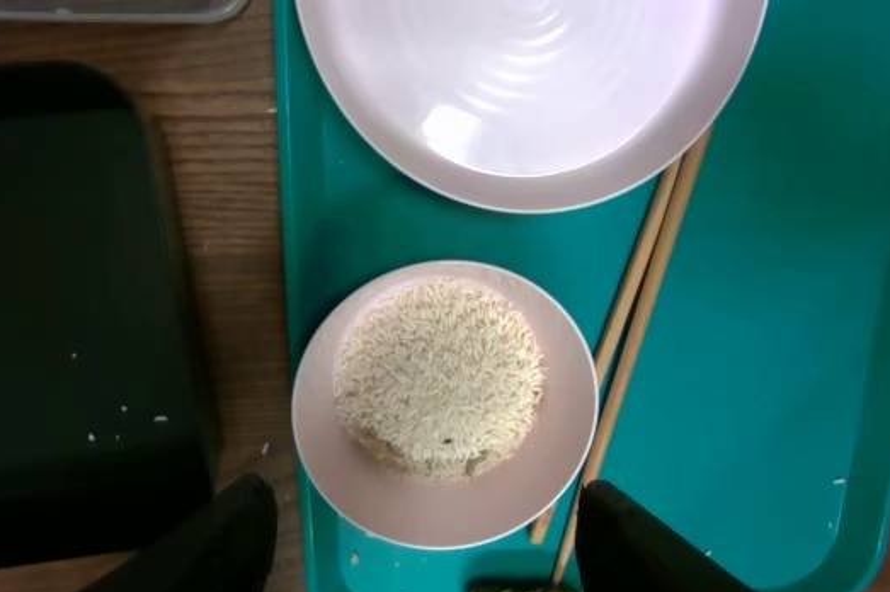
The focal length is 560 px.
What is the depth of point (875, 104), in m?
0.25
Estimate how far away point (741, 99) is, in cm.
24.6
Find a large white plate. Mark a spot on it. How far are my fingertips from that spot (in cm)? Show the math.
Where the fingertips would meet: pixel (423, 503), depth ≈ 9.5 cm
Large white plate: pixel (531, 101), depth ≈ 23.4 cm
Forward = object depth − fingertip depth = 23.4 − 9.5 = 13.9 cm
Right of the fingertips ≈ 4.5 cm
Down from the fingertips ≈ -12.1 cm
Straight-line distance = √(forward² + right² + down²) = √(13.9² + 4.5² + (-12.1)²) = 19.0 cm
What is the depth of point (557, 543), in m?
0.28
